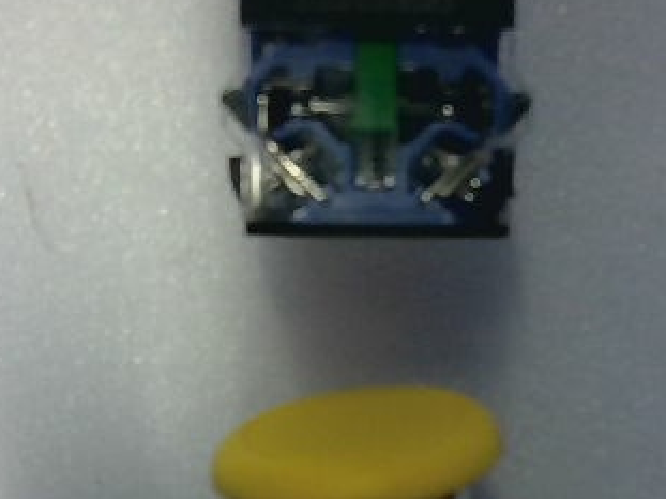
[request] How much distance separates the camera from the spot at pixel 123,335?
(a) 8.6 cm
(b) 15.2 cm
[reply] b
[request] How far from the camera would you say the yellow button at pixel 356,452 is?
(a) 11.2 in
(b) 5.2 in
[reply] b
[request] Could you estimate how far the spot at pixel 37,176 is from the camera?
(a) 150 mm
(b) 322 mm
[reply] a
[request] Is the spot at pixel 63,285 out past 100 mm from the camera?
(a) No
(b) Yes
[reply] b
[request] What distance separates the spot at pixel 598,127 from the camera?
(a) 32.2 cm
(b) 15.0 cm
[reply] b
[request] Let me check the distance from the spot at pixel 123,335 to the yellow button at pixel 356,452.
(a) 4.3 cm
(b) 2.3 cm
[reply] a
